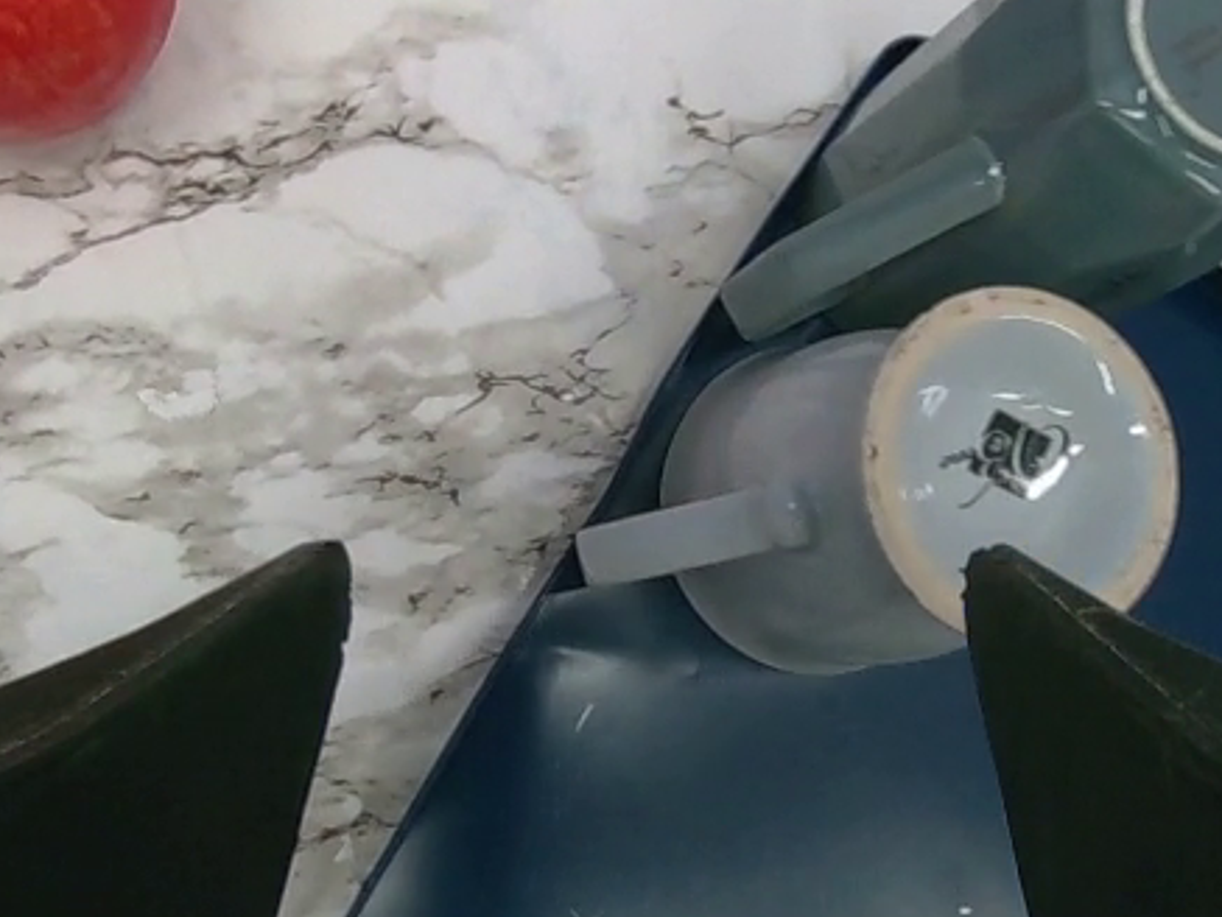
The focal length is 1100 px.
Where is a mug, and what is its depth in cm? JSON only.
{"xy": [840, 471], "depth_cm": 20.3}
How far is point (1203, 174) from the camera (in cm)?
20.1
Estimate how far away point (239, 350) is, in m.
0.254
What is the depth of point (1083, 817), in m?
0.105
